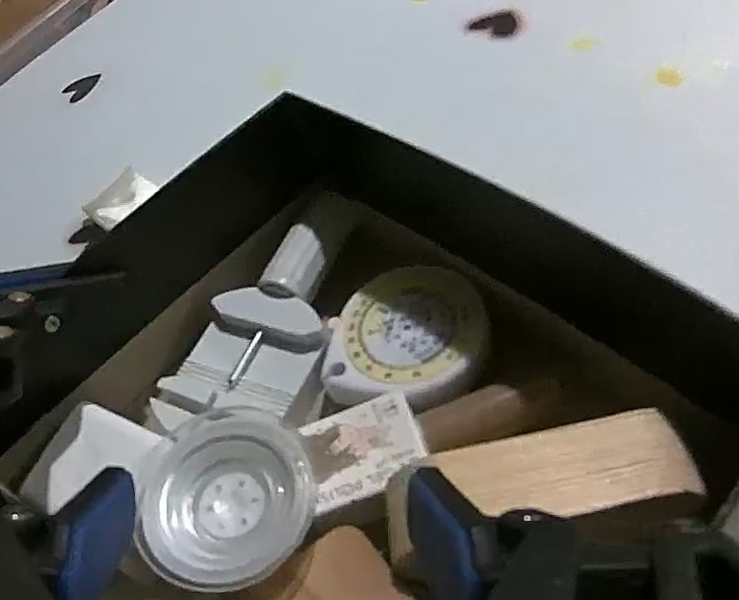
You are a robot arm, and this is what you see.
1. Pick the farther one: pixel (111, 172) or pixel (643, 355).
A) pixel (111, 172) B) pixel (643, 355)
A) pixel (111, 172)
2. Which is the closer of the two, pixel (497, 466) or pixel (526, 381)?
A) pixel (526, 381) B) pixel (497, 466)
B) pixel (497, 466)
3. If I'm looking through this camera, how far away is pixel (305, 126)?
A) 12.6 centimetres B) 26.3 centimetres
B) 26.3 centimetres
4. Compute the depth of pixel (393, 4) in camera coordinates.
A) 16.1 centimetres B) 41.4 centimetres C) 66.5 centimetres D) 25.8 centimetres
B) 41.4 centimetres
5. What is the direct line distance between pixel (497, 466) and pixel (526, 381)?
A) 8.8 centimetres B) 4.9 centimetres
B) 4.9 centimetres
